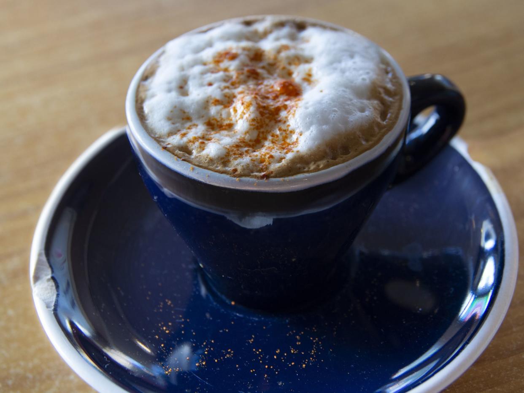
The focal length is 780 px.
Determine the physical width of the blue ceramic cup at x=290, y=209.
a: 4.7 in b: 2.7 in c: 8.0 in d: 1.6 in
b

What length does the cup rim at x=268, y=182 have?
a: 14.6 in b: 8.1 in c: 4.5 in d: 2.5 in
d

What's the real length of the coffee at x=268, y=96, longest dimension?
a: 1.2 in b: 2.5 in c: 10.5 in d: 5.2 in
b

